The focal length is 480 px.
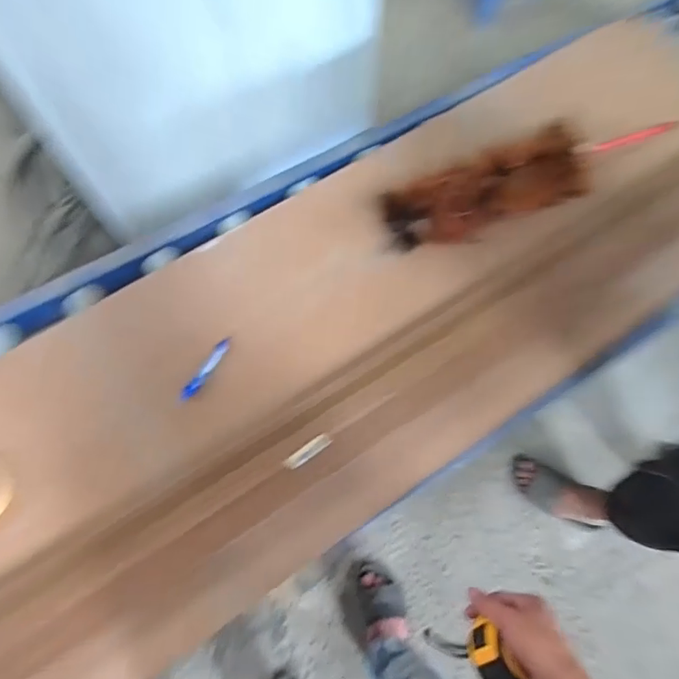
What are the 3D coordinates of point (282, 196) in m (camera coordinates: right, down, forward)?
(-0.120, -0.300, 1.008)

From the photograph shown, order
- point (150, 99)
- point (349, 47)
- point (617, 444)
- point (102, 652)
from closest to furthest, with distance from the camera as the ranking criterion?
point (102, 652) → point (150, 99) → point (349, 47) → point (617, 444)

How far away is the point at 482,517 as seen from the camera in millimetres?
1304

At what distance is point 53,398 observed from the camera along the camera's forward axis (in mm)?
868

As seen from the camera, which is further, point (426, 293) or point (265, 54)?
point (265, 54)

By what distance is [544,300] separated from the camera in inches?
31.21

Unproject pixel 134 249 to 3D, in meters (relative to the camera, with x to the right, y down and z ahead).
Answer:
(-0.410, -0.180, 0.964)

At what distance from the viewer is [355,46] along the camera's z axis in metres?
1.29

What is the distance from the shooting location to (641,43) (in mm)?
1215

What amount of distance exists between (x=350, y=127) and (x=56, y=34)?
0.79 meters

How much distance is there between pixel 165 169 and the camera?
127.0 cm

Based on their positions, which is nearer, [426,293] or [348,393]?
[348,393]

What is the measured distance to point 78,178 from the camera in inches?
45.04

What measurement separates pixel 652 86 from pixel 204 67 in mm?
1068

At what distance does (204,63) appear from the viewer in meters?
1.13

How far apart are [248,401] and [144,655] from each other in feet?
1.32

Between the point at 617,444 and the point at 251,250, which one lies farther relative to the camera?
the point at 617,444

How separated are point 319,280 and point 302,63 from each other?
0.70 m

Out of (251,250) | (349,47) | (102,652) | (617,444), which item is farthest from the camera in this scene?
(617,444)

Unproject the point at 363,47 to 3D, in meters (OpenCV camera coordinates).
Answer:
(0.066, -0.795, 1.310)

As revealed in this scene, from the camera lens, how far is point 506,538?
129.9 cm

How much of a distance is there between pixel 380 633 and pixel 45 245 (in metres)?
1.36

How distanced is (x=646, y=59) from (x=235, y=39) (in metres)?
0.99
